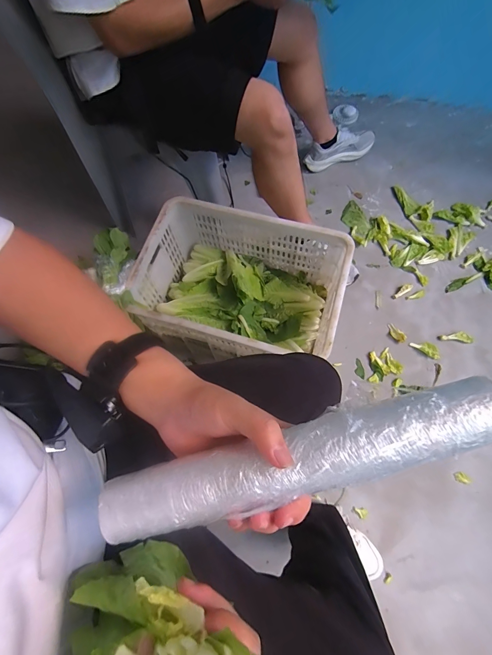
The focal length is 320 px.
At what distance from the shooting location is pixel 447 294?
1.085 m

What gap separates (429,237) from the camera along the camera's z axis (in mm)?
1130

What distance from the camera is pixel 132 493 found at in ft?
0.778

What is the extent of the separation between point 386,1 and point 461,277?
0.997m

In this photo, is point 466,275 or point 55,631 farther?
point 466,275

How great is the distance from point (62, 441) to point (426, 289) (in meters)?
1.120

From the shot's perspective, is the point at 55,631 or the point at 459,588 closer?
the point at 55,631

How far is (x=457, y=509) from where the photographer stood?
87.0cm

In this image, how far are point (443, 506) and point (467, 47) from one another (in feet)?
5.421

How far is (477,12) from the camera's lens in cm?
117.2

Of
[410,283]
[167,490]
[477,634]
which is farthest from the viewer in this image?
[410,283]

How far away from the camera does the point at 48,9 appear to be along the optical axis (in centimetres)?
56.7

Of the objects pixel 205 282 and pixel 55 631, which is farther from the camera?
pixel 205 282

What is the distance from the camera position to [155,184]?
4.023ft

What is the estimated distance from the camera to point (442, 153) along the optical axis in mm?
1269

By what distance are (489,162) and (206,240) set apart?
112.8 centimetres

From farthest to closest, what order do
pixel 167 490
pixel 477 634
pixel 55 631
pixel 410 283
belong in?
pixel 410 283 > pixel 477 634 > pixel 55 631 > pixel 167 490

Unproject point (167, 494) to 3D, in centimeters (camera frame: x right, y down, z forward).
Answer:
(-5.6, 11.9, 23.0)

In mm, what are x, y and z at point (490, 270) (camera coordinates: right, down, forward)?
(820, -191, 1084)

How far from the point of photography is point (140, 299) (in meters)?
0.892

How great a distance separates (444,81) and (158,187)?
4.083 feet

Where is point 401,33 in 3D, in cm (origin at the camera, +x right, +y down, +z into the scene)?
(58.4, -110.6, 121.4)

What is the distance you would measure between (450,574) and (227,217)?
109.4 cm
